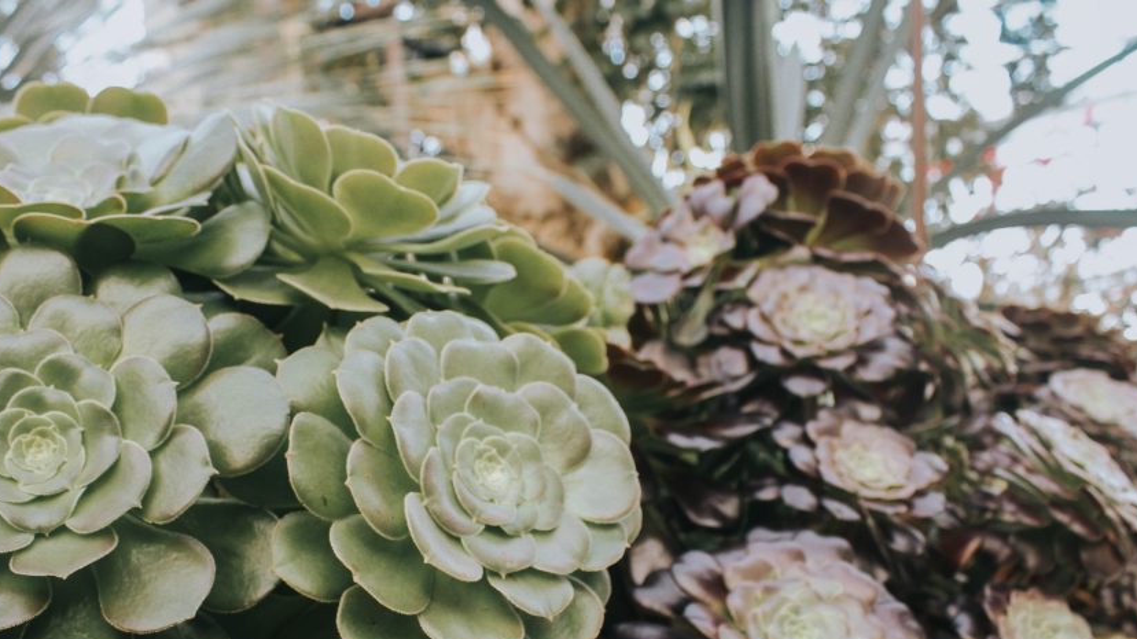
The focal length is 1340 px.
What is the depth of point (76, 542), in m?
0.496
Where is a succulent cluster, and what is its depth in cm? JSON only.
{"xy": [890, 476], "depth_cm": 74.5}
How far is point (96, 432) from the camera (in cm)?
51.8
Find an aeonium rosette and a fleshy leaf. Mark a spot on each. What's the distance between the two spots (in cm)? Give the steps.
Aeonium rosette: pixel (448, 505), depth ≈ 53.7 cm
Fleshy leaf: pixel (153, 579), depth ≈ 51.0 cm
Difference in the image plane ≈ 11.4 cm
Depth difference = 53.7 − 51.0 = 2.7 cm
Straight-line distance = √(difference in the image plane² + depth difference²) = √(11.4² + 2.7²) = 11.7 cm
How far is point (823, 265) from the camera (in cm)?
84.5
